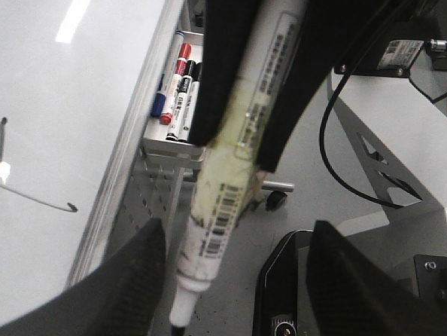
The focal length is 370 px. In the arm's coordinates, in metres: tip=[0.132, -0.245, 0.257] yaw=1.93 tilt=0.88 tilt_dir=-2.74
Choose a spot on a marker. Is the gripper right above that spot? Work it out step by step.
Marker: pixel (223, 200)
Where the gripper would land: (237, 245)
Offset right in the picture ≈ -0.004 m
Offset up in the picture ≈ 0.007 m
Picture right, in the arm's axes = (cos(yaw), sin(yaw)) = (cos(1.93), sin(1.93)) = (-0.352, 0.936)
Picture up, in the arm's axes = (-sin(yaw), cos(yaw)) = (-0.936, -0.352)
Move = offset right × picture right + offset up × picture up = -0.004 × (-0.352, 0.936) + 0.007 × (-0.936, -0.352) = (-0.005, -0.006) m
New position = tip + move = (0.132, -0.245) + (-0.005, -0.006) = (0.127, -0.251) m
Length of the move = √((-0.005)² + (-0.006)²) = 0.008 m
Lined up (within 0.02 m)? 0.008 < 0.02, so yes
